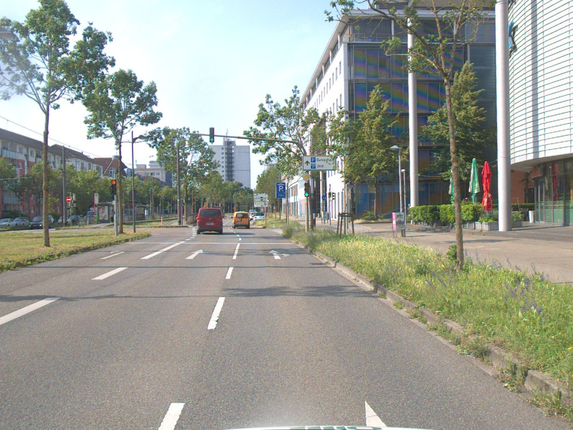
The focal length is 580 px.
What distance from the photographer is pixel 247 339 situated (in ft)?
23.4

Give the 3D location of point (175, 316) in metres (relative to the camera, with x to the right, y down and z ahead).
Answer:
(-1.67, 1.45, 8.76)

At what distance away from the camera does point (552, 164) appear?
1358 inches

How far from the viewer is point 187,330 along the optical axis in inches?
303

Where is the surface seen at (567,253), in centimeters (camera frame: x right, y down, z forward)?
(843, 111, 1707)

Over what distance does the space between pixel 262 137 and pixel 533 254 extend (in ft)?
76.9

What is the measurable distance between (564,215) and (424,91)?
3610cm

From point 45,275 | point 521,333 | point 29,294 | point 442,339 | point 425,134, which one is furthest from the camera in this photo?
point 425,134

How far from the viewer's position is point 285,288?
12.1m

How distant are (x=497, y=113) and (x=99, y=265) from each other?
2061cm

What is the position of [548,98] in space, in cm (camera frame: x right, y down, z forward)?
(1274, -538, 2767)

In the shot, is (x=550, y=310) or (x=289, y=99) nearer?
(x=550, y=310)

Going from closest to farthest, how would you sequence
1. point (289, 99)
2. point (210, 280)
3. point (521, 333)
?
point (521, 333)
point (210, 280)
point (289, 99)

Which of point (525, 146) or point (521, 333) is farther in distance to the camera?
point (525, 146)

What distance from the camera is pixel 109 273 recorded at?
15.2m

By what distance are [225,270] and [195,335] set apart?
8.54 meters

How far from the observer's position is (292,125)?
3413cm

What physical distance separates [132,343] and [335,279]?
749cm

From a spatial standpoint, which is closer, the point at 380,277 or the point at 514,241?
the point at 380,277

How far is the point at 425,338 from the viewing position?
23.4ft

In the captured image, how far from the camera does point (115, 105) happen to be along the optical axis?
38134mm

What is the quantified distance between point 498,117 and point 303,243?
11585mm

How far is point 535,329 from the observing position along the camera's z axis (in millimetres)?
5789
